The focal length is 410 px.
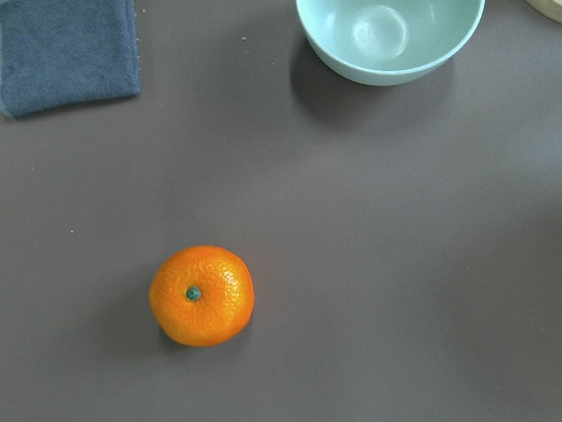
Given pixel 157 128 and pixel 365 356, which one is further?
pixel 157 128

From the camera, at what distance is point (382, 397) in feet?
0.983

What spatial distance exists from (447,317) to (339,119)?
7.00 inches

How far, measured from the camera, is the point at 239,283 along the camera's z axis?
0.277m

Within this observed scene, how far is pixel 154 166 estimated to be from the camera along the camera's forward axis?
345 mm

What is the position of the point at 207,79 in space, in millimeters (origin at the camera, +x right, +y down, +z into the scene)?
(-65, -113, 354)

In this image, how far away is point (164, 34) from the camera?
365mm

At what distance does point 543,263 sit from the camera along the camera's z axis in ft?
1.007

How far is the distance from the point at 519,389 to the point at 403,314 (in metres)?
0.096

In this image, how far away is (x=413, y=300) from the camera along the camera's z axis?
31.0 cm

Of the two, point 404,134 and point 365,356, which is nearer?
point 365,356

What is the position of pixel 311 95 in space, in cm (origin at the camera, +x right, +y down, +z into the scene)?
(2.5, -9.7, 34.5)

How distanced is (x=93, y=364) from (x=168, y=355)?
60mm

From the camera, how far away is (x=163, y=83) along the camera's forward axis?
35.7cm

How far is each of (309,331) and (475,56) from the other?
26.4cm

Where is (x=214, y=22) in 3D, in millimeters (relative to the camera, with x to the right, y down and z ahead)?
(-60, -167, 363)

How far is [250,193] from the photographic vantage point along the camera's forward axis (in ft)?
1.096

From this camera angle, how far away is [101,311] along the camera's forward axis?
1.070 ft

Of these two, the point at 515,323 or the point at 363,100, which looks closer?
the point at 515,323

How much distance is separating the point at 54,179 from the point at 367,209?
0.876ft

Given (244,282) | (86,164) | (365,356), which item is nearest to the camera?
(244,282)

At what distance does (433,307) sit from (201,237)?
18.9 centimetres

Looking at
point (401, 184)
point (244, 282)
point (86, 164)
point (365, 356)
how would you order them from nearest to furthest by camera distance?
point (244, 282) → point (365, 356) → point (401, 184) → point (86, 164)
